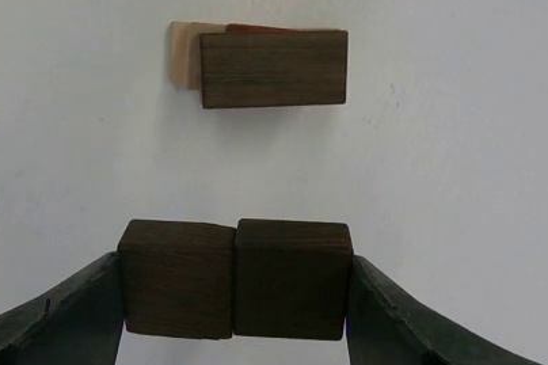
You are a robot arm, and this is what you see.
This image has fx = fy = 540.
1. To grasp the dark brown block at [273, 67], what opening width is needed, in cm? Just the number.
3.1
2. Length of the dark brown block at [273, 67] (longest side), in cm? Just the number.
5.9
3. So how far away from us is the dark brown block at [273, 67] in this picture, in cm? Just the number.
21.2
